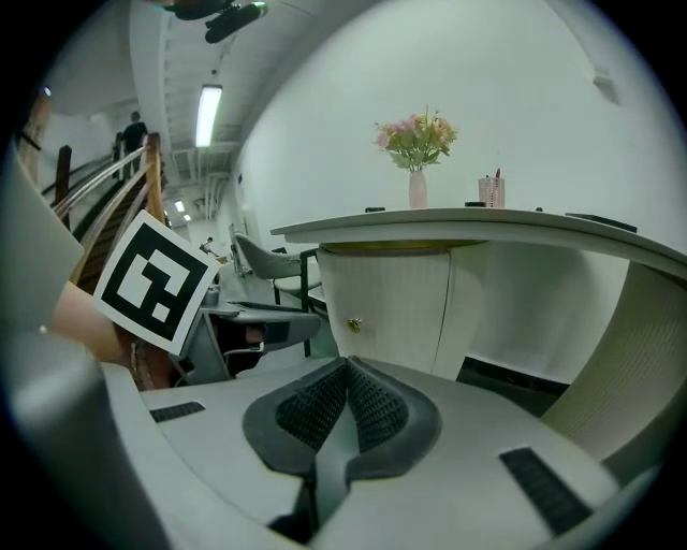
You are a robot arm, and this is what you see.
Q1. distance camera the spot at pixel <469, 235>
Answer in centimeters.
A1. About 12.2 centimeters

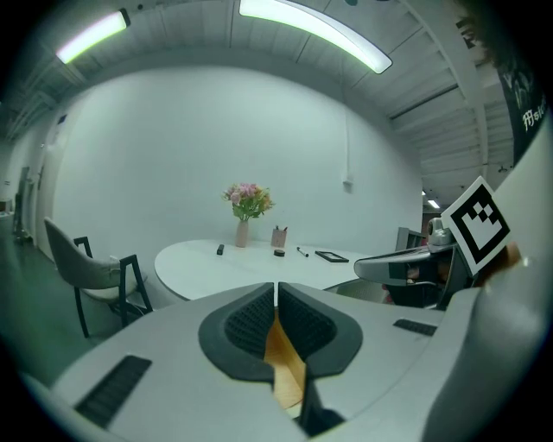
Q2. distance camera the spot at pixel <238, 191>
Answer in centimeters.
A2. About 52.1 centimeters

